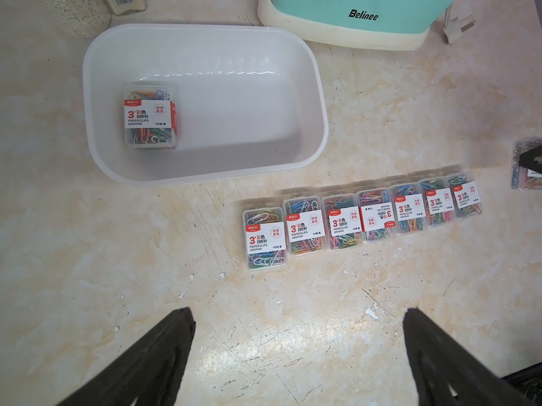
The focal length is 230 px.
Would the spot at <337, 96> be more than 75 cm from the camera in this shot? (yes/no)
No
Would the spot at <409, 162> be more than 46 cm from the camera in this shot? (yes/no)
No
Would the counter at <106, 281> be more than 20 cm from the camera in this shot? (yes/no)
Yes
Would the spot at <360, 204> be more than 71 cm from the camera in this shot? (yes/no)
No
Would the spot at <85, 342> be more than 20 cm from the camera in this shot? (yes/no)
Yes
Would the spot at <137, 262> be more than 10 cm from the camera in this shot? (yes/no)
Yes
